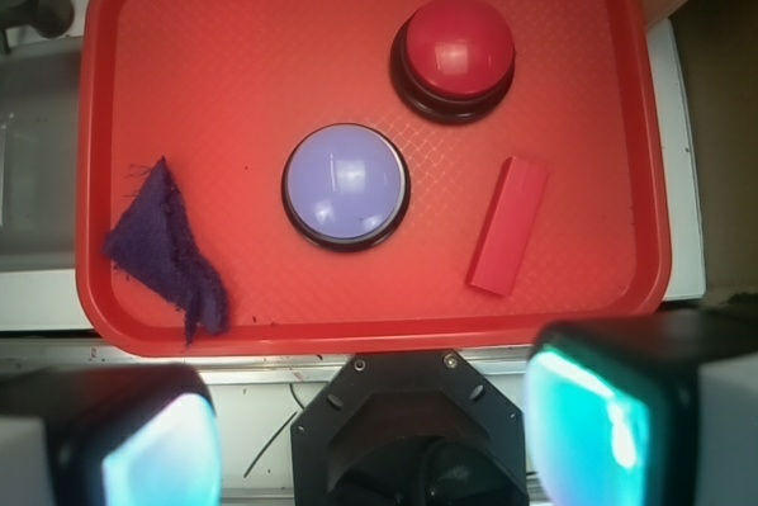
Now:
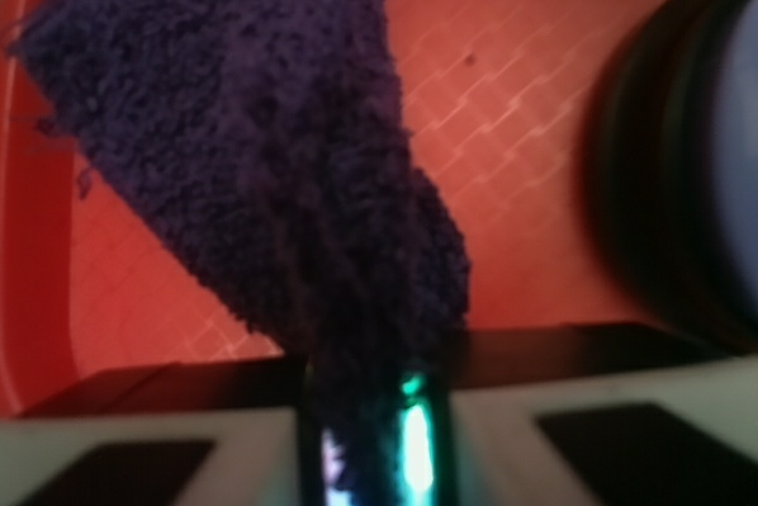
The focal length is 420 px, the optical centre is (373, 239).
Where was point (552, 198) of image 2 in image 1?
[277, 205]
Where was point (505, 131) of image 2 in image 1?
[259, 184]
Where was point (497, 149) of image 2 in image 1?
[257, 190]
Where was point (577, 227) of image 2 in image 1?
[287, 215]
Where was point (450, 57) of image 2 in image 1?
[239, 161]
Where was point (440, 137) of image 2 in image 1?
[237, 188]
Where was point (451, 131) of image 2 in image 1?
[241, 186]
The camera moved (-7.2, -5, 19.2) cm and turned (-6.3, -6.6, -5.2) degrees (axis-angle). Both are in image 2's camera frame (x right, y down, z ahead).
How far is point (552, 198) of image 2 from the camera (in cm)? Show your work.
Same point in image 1: (277, 205)
Lens distortion: small
Corrected for the turn = (277, 205) rotated by (6.3, 6.6, 5.2) degrees = (331, 153)
Disparity in x = 331 - 552 = -221 px
Pixels from centre = 331 - 373 = -42 px
Depth = (focal length * move right - pixels from centre * move ahead) / disparity = (420 * (-7.2) - (-42) * 19.2) / (-221) = (-3024 - (-806.4)) / (-221) = -2217.6 / (-221) = 10.0 cm
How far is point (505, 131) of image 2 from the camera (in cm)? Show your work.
Same point in image 1: (259, 184)
Lens distortion: small
Corrected for the turn = (259, 184) rotated by (6.3, 6.6, 5.2) degrees = (315, 130)
Disparity in x = 315 - 505 = -190 px
Pixels from centre = 315 - 373 = -58 px
Depth = (focal length * move right - pixels from centre * move ahead) / disparity = (420 * (-7.2) - (-58) * 19.2) / (-190) = (-3024 - (-1113.6)) / (-190) = -1910.4 / (-190) = 10.1 cm
